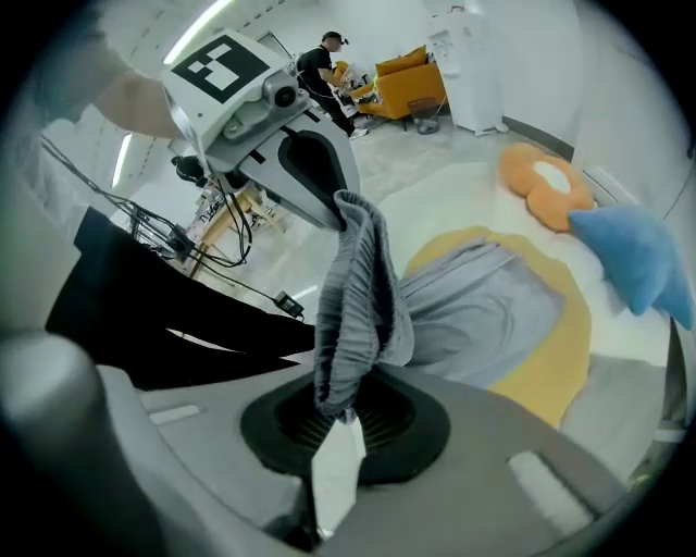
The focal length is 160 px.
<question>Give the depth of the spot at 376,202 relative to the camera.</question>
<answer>85.0 cm</answer>
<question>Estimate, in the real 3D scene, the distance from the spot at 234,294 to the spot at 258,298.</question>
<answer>41.3 cm</answer>
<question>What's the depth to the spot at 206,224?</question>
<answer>113.1 cm</answer>
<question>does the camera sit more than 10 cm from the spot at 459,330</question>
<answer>Yes</answer>
